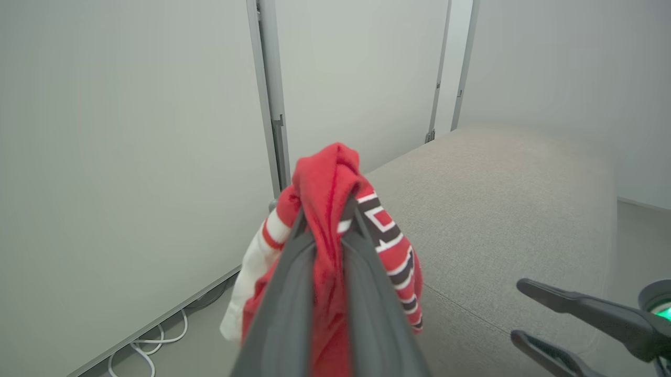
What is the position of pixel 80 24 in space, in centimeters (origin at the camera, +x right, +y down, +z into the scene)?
(-41.2, -25.3, 38.7)

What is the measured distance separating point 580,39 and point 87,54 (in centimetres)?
147.8

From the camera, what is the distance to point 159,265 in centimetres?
59.9

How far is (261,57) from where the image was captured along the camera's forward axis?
0.644m

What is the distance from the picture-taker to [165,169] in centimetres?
55.1

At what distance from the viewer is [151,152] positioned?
1.715 feet

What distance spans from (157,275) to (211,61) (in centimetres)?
51.7

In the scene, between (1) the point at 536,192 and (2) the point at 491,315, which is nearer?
(2) the point at 491,315

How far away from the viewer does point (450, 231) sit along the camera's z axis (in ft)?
1.518

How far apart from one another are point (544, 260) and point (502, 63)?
3.537 ft

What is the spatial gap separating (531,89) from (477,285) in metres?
1.120

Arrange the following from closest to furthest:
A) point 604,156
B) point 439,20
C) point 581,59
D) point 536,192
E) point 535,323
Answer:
point 535,323, point 536,192, point 604,156, point 581,59, point 439,20

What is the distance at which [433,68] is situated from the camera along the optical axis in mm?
1312

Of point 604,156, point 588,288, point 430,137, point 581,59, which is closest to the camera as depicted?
point 588,288

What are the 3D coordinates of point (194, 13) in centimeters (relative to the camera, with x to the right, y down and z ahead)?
(-28.5, -33.7, 50.4)

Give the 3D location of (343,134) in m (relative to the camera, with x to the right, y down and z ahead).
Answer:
(0.030, -0.173, 0.963)

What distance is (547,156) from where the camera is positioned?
75.2 centimetres

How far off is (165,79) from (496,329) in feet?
2.304

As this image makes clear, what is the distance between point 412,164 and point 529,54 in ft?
2.753

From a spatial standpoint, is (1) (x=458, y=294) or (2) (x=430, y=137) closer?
(1) (x=458, y=294)

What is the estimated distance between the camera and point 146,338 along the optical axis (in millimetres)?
651

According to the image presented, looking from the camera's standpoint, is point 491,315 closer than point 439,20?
Yes

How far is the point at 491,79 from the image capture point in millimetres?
1195
